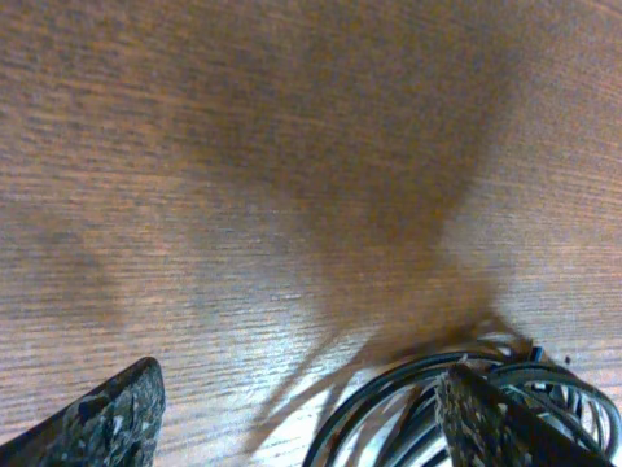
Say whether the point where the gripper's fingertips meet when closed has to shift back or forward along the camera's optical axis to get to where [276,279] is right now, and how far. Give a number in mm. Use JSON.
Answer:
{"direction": "forward", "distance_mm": 26}

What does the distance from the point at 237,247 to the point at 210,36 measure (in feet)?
0.171

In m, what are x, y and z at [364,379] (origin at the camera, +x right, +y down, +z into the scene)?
(0.019, 0.051, 0.146)

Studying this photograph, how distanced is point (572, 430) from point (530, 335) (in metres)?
0.038

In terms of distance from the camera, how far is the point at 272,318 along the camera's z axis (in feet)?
0.408

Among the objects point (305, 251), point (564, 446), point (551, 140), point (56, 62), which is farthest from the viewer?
point (551, 140)

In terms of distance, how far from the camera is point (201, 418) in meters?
0.124

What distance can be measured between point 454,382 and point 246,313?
59 mm

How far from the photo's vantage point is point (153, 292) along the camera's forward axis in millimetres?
108

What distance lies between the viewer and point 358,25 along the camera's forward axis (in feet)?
0.362

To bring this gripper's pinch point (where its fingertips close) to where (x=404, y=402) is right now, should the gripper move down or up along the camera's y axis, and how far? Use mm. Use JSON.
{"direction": "down", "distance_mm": 28}

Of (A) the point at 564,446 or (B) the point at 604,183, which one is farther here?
(B) the point at 604,183

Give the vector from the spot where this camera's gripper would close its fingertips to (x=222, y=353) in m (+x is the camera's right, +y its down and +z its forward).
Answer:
(-0.025, 0.001, 0.026)

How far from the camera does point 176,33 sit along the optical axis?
9.4 centimetres

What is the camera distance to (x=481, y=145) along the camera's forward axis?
0.454 ft

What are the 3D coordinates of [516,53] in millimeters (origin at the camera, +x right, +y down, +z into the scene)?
(66, -57, 134)

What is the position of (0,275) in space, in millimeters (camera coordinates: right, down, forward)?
(-69, 9, 93)

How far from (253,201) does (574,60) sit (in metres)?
0.123

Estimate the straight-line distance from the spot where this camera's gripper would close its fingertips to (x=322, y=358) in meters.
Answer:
0.042

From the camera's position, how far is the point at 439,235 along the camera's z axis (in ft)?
0.466

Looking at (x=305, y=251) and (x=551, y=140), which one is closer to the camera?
(x=305, y=251)

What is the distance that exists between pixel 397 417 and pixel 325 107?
0.113 metres

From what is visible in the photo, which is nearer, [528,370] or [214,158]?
[214,158]

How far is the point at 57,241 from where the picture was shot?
0.314 feet

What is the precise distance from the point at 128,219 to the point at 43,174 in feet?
0.066

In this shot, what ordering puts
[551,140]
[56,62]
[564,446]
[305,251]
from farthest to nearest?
[551,140] → [305,251] → [56,62] → [564,446]

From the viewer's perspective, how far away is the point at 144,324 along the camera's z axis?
10.9 cm
